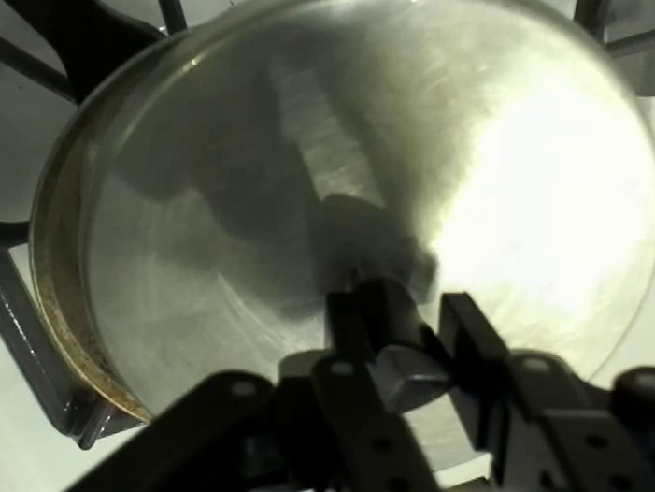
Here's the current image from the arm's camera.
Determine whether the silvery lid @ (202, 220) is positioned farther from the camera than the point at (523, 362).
Yep.

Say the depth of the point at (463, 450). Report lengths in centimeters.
18.1

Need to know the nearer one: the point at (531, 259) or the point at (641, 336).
point at (531, 259)

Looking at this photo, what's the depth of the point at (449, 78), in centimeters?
14.8

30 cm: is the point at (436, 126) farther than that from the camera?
Nope.

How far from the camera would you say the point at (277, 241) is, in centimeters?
16.1

